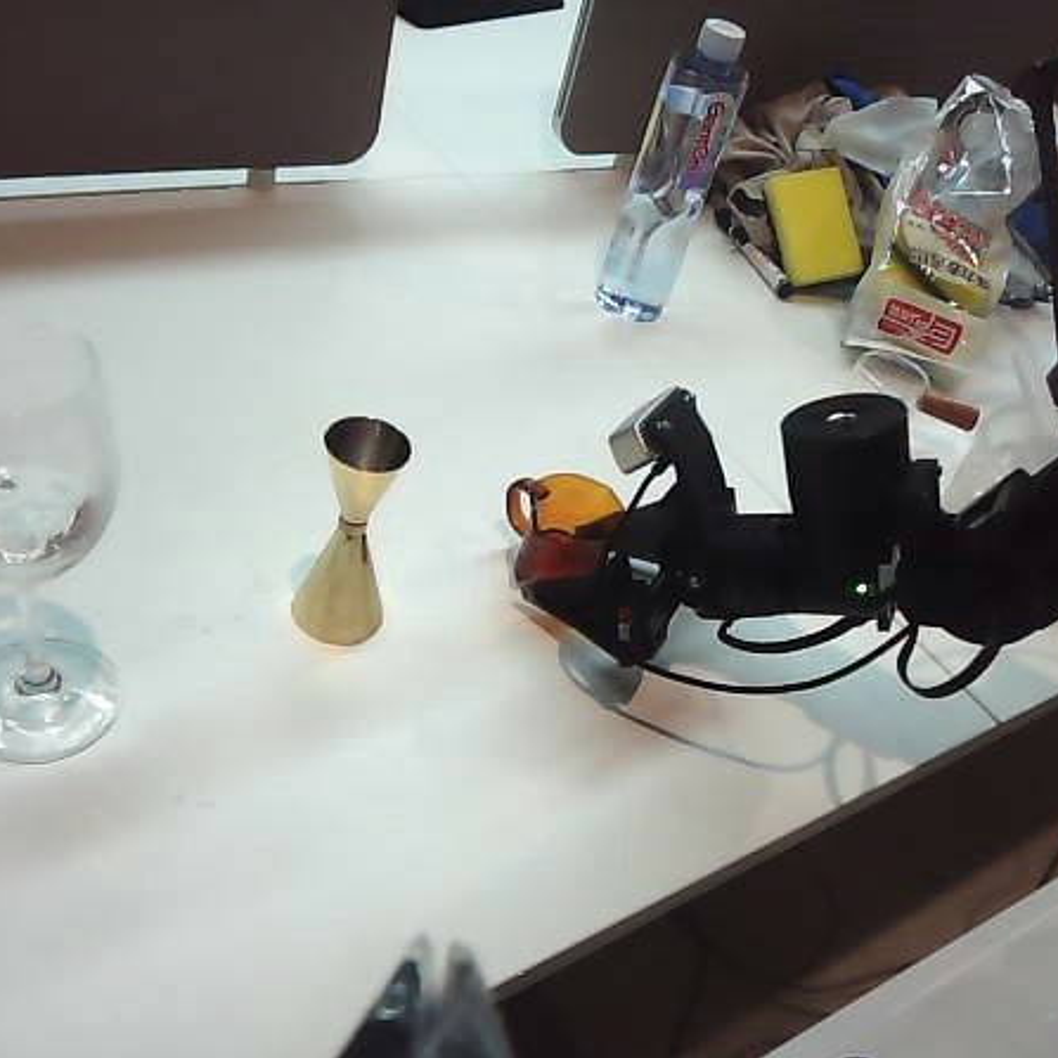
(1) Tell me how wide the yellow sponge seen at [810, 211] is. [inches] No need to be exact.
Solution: Approximately 3 inches.
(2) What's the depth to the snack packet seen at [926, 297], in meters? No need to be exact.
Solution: Looks like 0.93 meters.
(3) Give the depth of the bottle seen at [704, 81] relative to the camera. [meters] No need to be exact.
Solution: 0.80 meters.
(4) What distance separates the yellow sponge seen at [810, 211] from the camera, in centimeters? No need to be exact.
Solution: I'd say 102 centimeters.
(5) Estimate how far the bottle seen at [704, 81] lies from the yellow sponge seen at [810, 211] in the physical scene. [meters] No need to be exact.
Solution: About 0.26 meters apart.
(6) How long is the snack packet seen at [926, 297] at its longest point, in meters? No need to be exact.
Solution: It's about 0.27 meters long.
